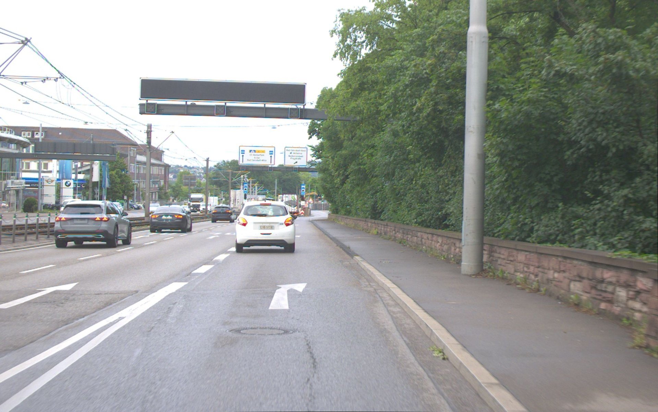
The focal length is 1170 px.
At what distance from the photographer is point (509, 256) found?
2019 centimetres

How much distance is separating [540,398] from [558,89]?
40.5 feet

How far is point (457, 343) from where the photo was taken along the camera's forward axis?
11.0m

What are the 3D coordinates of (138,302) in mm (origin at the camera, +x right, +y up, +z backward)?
(-2530, -1346, -15766)

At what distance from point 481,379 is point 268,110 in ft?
150

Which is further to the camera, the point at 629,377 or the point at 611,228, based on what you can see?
the point at 611,228

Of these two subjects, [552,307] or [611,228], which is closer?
[552,307]

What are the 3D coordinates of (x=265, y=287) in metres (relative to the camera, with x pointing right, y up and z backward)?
(-0.97, -1.34, -18.43)

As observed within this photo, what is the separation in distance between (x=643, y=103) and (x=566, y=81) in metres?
1.97

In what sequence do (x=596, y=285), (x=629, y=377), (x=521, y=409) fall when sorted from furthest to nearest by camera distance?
(x=596, y=285) → (x=629, y=377) → (x=521, y=409)

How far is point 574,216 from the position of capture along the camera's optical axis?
1889 centimetres

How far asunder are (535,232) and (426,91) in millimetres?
9428

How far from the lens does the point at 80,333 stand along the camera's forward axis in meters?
12.1

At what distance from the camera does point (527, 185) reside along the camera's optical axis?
2109cm

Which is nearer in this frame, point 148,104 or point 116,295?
point 116,295

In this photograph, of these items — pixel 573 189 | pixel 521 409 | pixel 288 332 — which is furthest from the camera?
pixel 573 189

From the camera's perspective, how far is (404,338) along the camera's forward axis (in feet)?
39.5

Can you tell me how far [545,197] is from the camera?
20482mm

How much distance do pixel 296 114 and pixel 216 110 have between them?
148 inches

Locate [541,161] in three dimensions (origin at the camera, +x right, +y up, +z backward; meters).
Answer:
(3.69, 0.69, -20.20)

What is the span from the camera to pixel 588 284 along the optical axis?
14.6 m

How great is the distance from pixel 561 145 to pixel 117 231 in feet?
62.7

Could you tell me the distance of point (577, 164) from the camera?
19.1 metres
